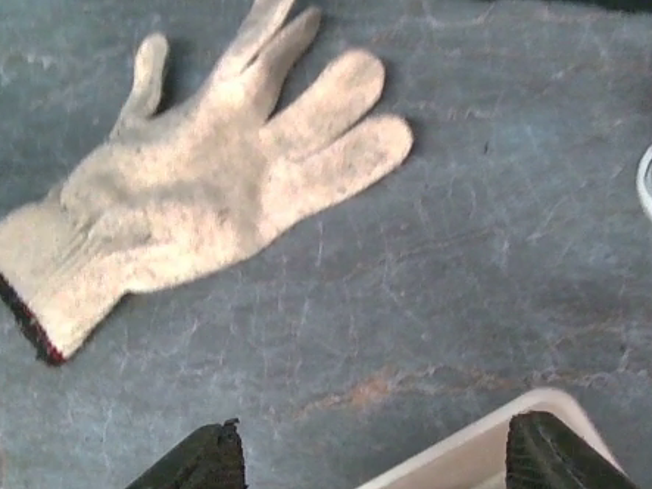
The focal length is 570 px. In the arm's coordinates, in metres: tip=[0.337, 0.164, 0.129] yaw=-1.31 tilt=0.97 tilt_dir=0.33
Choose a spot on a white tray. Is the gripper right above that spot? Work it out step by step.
White tray: at (458, 470)
Where the gripper would land: (382, 482)
Offset right in the image: about 0.019 m
Offset up in the image: about 0.005 m
Image right, in the arm's axes = (cos(yaw), sin(yaw)) = (cos(-1.31), sin(-1.31)) = (0.258, -0.966)
Image up, in the arm's axes = (-sin(yaw), cos(yaw)) = (0.966, 0.258)
Move = offset right * image right + offset up * image up = 0.019 * (0.258, -0.966) + 0.005 * (0.966, 0.258) = (0.010, -0.017) m
Target = tip + move = (0.337, 0.164) + (0.010, -0.017) = (0.347, 0.147) m
Distance to move = sqrt(0.010^2 + (-0.017)^2) = 0.01972 m
Lined up (within 0.02 m)? 0.01972 < 0.02, so yes
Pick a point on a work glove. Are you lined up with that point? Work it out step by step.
Work glove: at (193, 186)
Where the gripper would land: (382, 482)
Offset right in the image: about -0.084 m
Offset up in the image: about 0.125 m
Image right, in the arm's axes = (cos(yaw), sin(yaw)) = (cos(-1.31), sin(-1.31)) = (0.258, -0.966)
Image up, in the arm's axes = (-sin(yaw), cos(yaw)) = (0.966, 0.258)
Move = offset right * image right + offset up * image up = -0.084 * (0.258, -0.966) + 0.125 * (0.966, 0.258) = (0.099, 0.113) m
Target = tip + move = (0.337, 0.164) + (0.099, 0.113) = (0.436, 0.277) m
Distance to move = sqrt(0.099^2 + 0.113^2) = 0.150 m
Lined up (within 0.02 m)? 0.150 >= 0.02, so no
